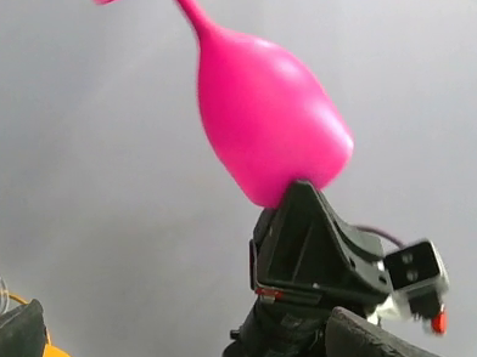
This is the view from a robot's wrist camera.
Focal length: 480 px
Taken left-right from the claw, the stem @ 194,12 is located 0.4 centimetres right.
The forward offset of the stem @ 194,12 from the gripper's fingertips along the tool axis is 19.2 centimetres.
